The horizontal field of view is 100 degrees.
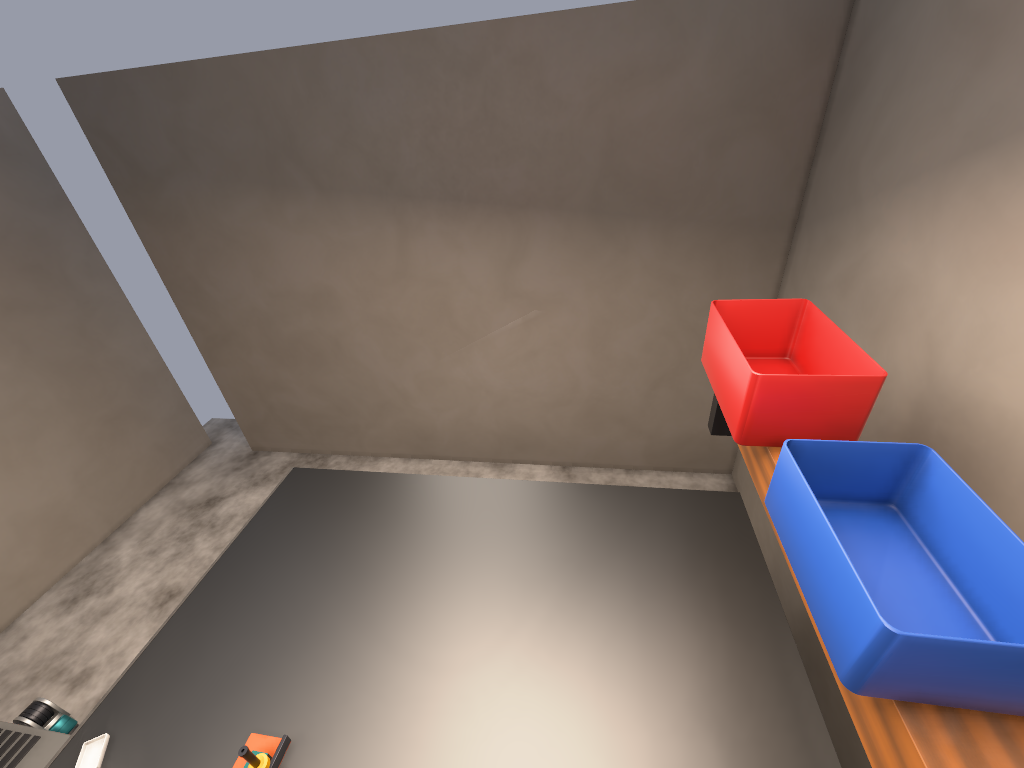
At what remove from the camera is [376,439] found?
3382 millimetres

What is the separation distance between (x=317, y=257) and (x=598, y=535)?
7.316ft

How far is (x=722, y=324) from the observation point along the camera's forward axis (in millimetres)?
1145

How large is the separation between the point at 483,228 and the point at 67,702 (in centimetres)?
315.4

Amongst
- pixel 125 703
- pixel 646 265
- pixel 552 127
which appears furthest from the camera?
pixel 646 265

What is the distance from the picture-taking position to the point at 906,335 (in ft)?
4.496

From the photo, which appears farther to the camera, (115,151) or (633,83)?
(115,151)

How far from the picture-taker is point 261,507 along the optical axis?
2.049 metres

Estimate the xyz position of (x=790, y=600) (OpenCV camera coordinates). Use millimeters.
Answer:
(1360, 1057, 2118)

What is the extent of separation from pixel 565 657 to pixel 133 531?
3262 mm

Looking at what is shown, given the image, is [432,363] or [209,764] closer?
[209,764]

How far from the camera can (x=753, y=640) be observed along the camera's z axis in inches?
54.41

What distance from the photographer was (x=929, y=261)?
128.2 centimetres

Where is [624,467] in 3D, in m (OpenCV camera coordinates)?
(0.814, 0.604, 3.138)

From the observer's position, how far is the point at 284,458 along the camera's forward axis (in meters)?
3.566

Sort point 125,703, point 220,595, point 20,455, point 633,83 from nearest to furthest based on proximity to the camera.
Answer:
point 125,703
point 220,595
point 633,83
point 20,455

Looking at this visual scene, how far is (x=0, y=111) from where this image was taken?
2425 mm

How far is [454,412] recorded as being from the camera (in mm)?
3110

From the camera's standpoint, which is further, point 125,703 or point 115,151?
point 115,151

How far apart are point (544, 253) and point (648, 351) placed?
858 millimetres

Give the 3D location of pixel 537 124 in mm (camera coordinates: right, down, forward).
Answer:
(121, -1236, 2066)

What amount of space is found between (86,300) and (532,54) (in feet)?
10.401

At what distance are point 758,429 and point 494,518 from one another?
1193 mm
